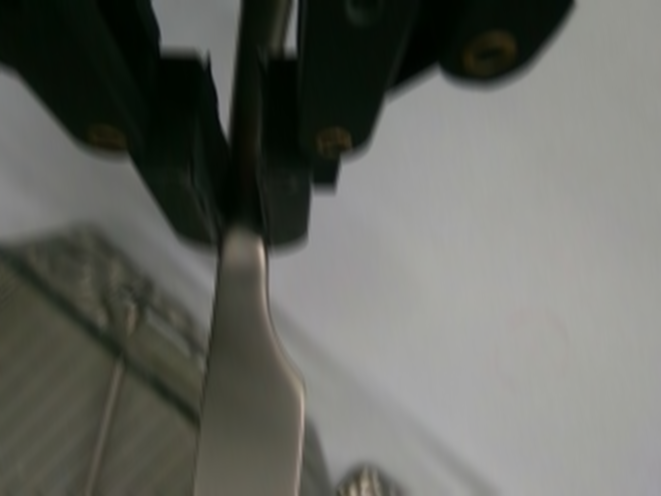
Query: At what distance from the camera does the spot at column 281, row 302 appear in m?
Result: roughly 0.203 m
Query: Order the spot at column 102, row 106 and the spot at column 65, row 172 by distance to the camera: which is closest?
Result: the spot at column 102, row 106
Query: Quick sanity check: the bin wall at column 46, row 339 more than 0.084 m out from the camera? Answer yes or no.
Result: yes
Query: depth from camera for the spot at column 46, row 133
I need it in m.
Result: roughly 0.174 m
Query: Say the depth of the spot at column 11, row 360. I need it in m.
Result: roughly 0.184 m
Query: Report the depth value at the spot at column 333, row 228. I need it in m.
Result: roughly 0.203 m
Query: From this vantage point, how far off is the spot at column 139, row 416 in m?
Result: roughly 0.198 m
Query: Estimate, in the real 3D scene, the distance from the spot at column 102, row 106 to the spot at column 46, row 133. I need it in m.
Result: roughly 0.146 m
